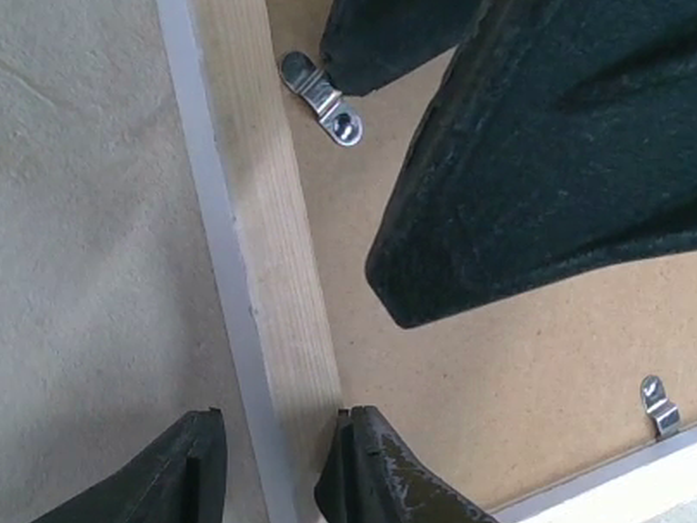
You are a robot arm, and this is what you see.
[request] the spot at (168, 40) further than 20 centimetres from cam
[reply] no
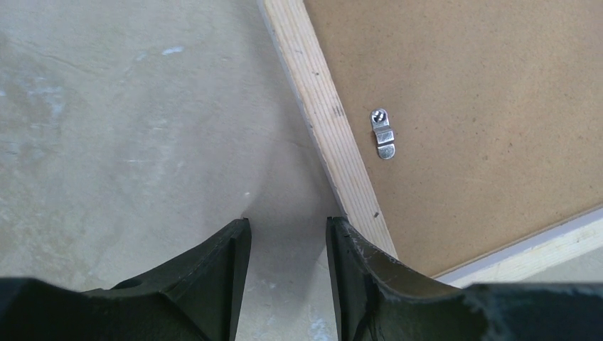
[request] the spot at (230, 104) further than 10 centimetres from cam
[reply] yes
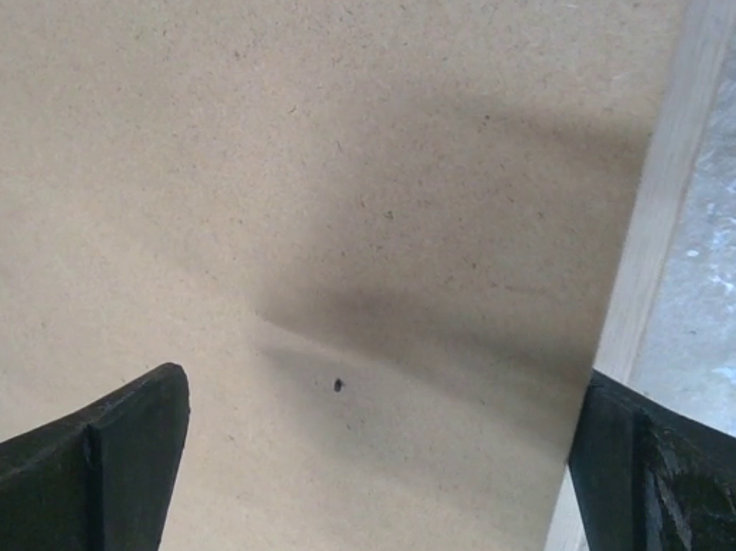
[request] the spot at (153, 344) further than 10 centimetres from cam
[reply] yes
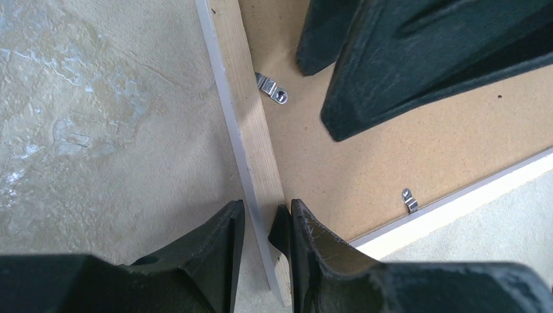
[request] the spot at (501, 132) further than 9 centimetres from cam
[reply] yes
